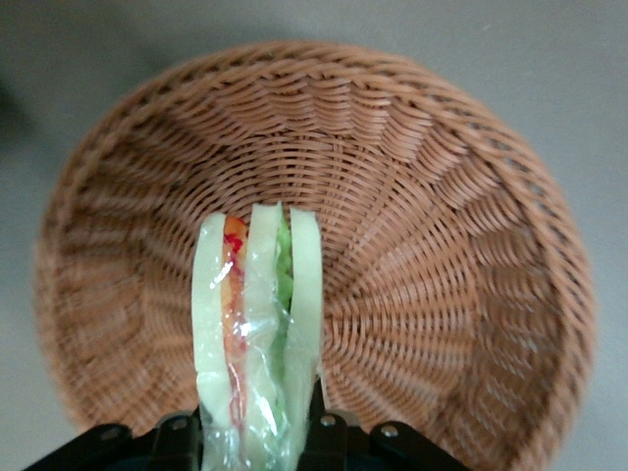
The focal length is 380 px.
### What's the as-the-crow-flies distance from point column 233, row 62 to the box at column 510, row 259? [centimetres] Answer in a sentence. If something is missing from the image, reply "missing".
missing

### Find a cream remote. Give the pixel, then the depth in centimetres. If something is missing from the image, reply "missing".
missing

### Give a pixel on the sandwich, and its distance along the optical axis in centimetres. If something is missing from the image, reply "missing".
column 257, row 325, 12.4 cm

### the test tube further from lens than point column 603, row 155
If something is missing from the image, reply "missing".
missing

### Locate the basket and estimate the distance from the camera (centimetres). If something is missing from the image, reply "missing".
column 442, row 246, 21.4 cm

